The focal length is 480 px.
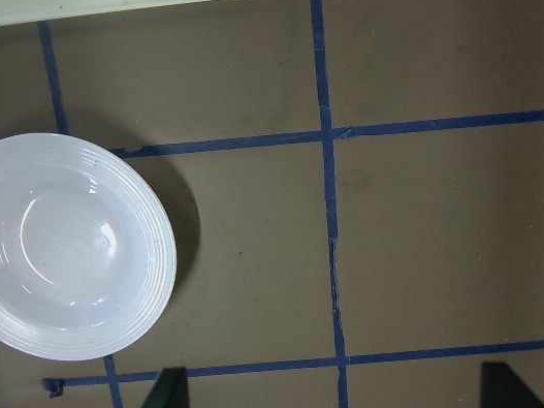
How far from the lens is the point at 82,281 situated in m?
0.490

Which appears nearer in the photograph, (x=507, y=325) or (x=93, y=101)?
(x=93, y=101)

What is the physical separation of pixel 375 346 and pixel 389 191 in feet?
0.549

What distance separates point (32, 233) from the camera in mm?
480

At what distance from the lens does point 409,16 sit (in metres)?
0.419

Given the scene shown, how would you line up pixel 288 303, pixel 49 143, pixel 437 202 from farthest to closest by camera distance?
pixel 288 303, pixel 437 202, pixel 49 143

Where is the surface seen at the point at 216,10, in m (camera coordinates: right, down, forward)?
(-0.049, -0.171, 0.427)

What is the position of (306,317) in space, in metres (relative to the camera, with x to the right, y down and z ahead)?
(0.035, 0.118, 0.497)

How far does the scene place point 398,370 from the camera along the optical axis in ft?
1.664

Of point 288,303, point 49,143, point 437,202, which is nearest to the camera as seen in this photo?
point 49,143

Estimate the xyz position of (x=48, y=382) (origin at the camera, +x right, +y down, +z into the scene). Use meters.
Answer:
(-0.241, 0.193, 0.529)

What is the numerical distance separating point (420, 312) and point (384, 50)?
0.263 m

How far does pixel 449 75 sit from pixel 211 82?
0.714 ft

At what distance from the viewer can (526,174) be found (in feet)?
1.471

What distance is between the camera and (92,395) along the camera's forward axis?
1.748 feet

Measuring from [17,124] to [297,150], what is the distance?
0.265 metres

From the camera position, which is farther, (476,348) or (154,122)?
(476,348)

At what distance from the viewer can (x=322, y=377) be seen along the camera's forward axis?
1.685 feet

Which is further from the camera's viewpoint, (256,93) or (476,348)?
(476,348)

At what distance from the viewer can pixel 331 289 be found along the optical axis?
488 mm

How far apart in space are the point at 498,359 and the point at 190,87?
0.419 m

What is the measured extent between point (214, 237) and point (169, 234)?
0.050 m

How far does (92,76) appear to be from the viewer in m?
0.447
